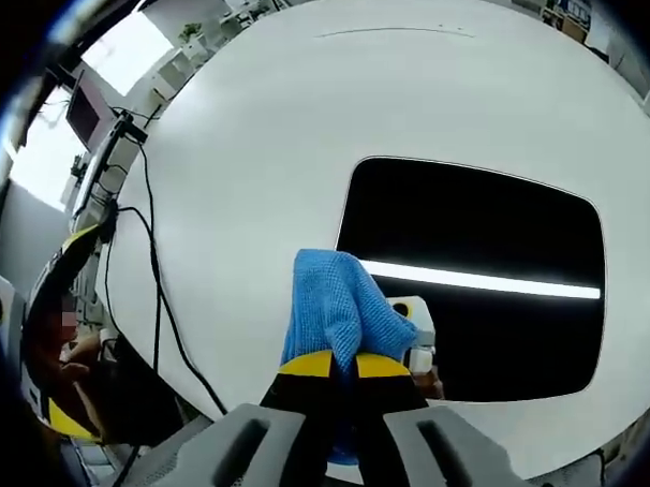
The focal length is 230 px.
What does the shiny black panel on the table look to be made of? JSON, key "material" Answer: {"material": "glass or glossy plastic"}
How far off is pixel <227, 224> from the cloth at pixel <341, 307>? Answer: 13.8 cm
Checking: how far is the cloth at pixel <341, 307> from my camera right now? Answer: 10.5 cm
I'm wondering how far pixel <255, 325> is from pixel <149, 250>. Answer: 20.7 cm
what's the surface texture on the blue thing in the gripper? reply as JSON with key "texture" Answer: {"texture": "fine woven or waffle-like"}
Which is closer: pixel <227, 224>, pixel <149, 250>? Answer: Pixel <227, 224>
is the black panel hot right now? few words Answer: can't tell from a photo
